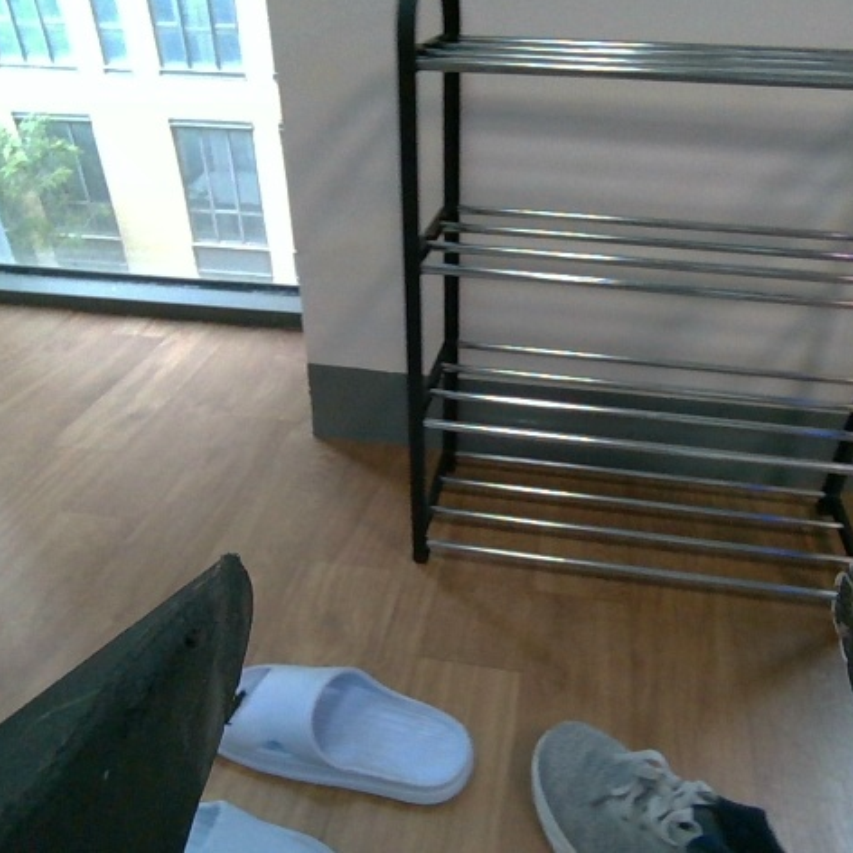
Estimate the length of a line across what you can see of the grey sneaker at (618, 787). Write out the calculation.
Actual size: about 13.0 cm
Edges: (534, 787), (707, 787)
Apparent size = 707 - 534 = 173 px
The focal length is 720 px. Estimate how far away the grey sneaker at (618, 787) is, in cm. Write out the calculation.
Distance = focal length * actual size / apparent size = 720 * 13.0 / 173 = 54.1 cm
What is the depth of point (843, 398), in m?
0.869
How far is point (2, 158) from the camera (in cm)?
154.6
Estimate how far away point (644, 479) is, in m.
0.914
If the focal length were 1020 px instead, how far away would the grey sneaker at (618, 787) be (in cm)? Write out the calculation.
Distance = focal length * actual size / apparent size = 1020 * 13.0 / 173 = 76.6 cm
